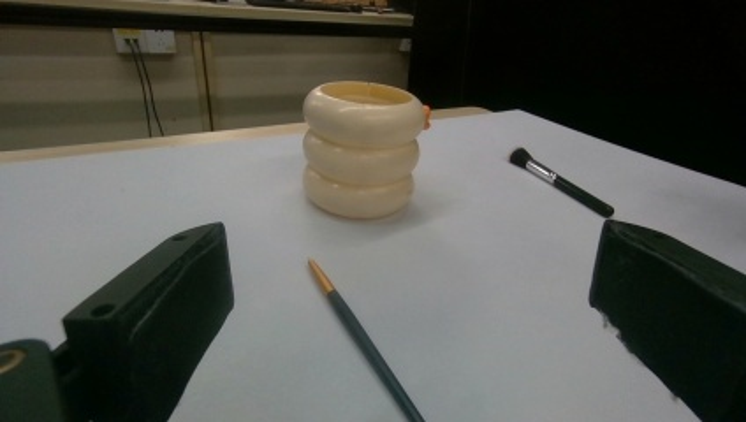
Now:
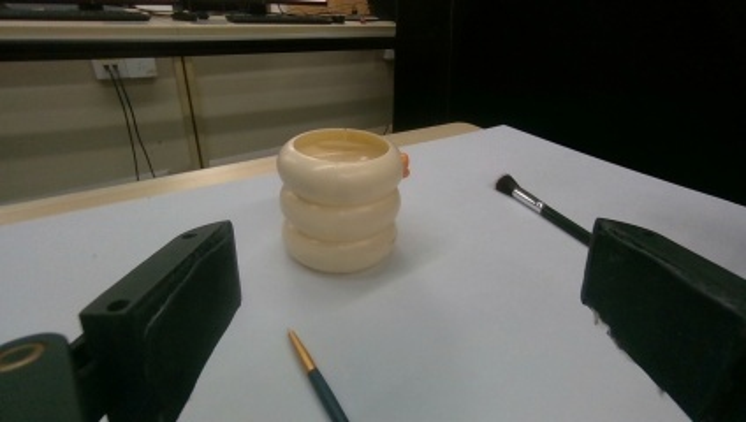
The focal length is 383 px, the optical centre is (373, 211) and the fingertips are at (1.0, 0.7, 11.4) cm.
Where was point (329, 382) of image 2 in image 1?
[347, 302]
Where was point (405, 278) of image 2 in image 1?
[421, 228]
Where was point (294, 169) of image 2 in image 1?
[320, 111]
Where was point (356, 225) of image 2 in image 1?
[377, 170]
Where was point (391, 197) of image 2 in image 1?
[411, 147]
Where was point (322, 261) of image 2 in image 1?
[342, 205]
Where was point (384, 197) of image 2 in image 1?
[404, 145]
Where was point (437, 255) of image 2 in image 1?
[451, 211]
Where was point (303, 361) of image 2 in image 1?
[322, 283]
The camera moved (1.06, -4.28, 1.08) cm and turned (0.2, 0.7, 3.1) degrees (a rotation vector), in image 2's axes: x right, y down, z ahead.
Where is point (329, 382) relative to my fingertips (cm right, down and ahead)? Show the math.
Match in image 1: (347, 302)
Lens distortion: small
With the camera's turn undone = (347, 302) rotated by (-0.2, -0.7, -3.1) degrees = (347, 305)
Disparity in y = 305 − 382 = -77 px
Pixels from centre = 305 − 211 = 94 px
Depth = (focal length × move down − pixels from centre × move ahead) ÷ disparity = (383 × (-4.28) − 94 × 1.08) ÷ (-77) = (-1639.24 − 101.52) ÷ (-77) = -1740.76 ÷ (-77) = 22.6 cm
Right of the camera = (x − centre x) × depth ÷ focal length = (329 − 373) × 22.6 ÷ 383 = -2.6 cm
Down from the camera = (y − centre y) × depth ÷ focal length = (382 − 211) × 22.6 ÷ 383 = 10.1 cm
Offset = (right, down, depth) − fingertips = (-2.6, 10.1, 22.6) − (1.0, 0.7, 11.4) = (-3.6, 9.4, 11.2) cm
Between the fingers? no
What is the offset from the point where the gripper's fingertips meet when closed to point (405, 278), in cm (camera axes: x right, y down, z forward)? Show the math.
Match in image 1: (421, 228)
Lens distortion: small
With the camera's turn undone = (421, 228) rotated by (-0.2, -0.7, -3.1) degrees = (417, 227)
Disparity in y = 227 − 278 = -51 px
Pixels from centre = 227 − 211 = 16 px
Depth = (focal length × move down − pixels from centre × move ahead) ÷ disparity = (383 × (-4.28) − 16 × 1.08) ÷ (-51) = (-1639.24 − 17.28) ÷ (-51) = -1656.52 ÷ (-51) = 32.5 cm
Right of the camera = (x − centre x) × depth ÷ focal length = (405 − 373) × 32.5 ÷ 383 = 2.7 cm
Down from the camera = (y − centre y) × depth ÷ focal length = (278 − 211) × 32.5 ÷ 383 = 5.7 cm
Offset = (right, down, depth) − fingertips = (2.7, 5.7, 32.5) − (1.0, 0.7, 11.4) = (1.7, 5.0, 21.1) cm
Between the fingers? no
